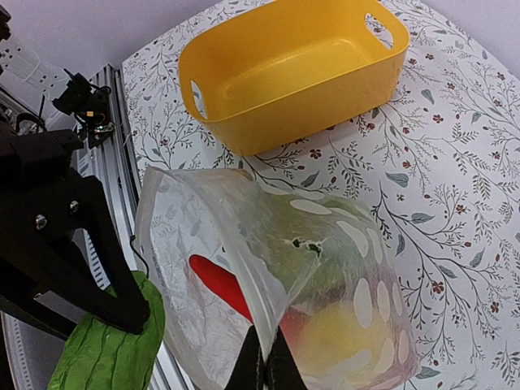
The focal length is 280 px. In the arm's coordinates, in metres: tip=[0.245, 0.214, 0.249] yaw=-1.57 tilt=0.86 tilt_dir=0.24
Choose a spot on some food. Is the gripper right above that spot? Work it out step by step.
Food: pixel (106, 357)
Spot straight below the gripper: (317, 310)
Gap right in the picture ≈ -0.061 m
Gap up in the picture ≈ -0.014 m
Picture right, in the arm's axes = (cos(yaw), sin(yaw)) = (cos(-1.57), sin(-1.57)) = (0.001, -1.000)
Picture up, in the arm's axes = (-sin(yaw), cos(yaw)) = (1.000, 0.001)
Move = gap right × picture right + gap up × picture up = -0.061 × (0.001, -1.000) + (-0.014) × (1.000, 0.001) = (-0.014, 0.061) m
Target = tip + move = (0.245, 0.214) + (-0.014, 0.061) = (0.231, 0.275) m
Length of the move = √((-0.014)² + 0.061²) = 0.063 m
Lined up (within 0.02 m)? 0.063 ≥ 0.02, so no
